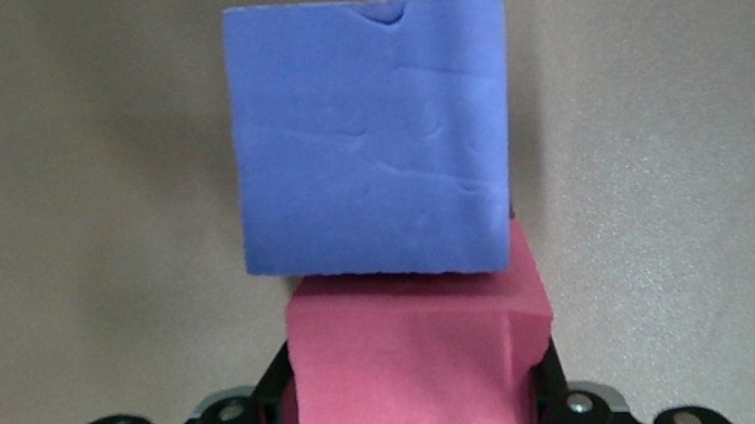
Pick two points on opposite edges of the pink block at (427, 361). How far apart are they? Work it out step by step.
True size: about 5.6 cm
Edge pixels: (293, 369), (542, 355)
Apparent size = sqrt((542 - 293)^2 + (369 - 355)^2) = 249 px
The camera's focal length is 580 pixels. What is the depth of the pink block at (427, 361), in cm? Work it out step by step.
Distance = focal length * true size / apparent size = 580 * 5.6 / 249 = 13.0 cm
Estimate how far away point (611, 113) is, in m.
0.18
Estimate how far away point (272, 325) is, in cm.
19.4
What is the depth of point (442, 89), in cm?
12.1
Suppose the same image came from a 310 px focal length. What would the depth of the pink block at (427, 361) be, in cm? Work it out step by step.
Distance = focal length * true size / apparent size = 310 * 5.6 / 249 = 7.0 cm
